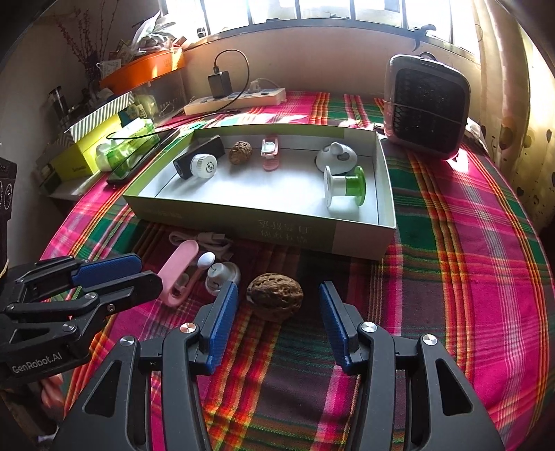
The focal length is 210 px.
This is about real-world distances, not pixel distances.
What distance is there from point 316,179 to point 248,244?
3.76 inches

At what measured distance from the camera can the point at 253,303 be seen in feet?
0.371

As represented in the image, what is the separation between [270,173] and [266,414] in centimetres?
21.0

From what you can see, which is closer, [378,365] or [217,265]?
[378,365]

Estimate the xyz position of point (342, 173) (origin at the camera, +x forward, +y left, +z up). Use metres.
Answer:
(0.203, -0.068, 0.060)

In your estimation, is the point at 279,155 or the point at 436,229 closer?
the point at 436,229

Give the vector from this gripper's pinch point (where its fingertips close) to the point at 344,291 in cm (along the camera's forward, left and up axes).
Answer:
(0.1, -4.3, -0.2)

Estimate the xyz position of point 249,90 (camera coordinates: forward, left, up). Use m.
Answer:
(0.407, 0.060, 0.325)

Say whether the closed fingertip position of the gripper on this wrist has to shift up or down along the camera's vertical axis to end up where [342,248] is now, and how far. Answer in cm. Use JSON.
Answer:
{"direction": "up", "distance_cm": 2.6}

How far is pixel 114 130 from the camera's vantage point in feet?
1.220

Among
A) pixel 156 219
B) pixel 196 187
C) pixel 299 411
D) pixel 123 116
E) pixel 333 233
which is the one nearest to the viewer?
pixel 299 411

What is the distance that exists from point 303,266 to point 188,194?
0.484ft

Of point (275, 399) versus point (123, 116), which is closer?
point (275, 399)

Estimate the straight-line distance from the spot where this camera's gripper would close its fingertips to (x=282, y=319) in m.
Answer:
0.019

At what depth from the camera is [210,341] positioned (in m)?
0.071

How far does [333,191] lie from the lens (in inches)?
6.44

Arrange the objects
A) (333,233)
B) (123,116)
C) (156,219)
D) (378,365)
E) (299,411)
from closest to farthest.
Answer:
(378,365) → (299,411) → (333,233) → (156,219) → (123,116)

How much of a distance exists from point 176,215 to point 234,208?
0.214ft

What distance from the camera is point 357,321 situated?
0.082m

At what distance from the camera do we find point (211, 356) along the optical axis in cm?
6.7

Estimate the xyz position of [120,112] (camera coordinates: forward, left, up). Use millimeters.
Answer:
(431, 461, 356)

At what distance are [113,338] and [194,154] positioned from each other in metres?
0.209

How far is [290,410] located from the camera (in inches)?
3.37

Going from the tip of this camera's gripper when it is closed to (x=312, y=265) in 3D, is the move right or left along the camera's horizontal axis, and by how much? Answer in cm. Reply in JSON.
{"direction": "right", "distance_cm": 2.4}

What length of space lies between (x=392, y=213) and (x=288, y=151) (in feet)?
0.522

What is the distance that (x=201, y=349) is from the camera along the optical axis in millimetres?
70

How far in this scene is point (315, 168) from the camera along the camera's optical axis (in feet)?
0.711
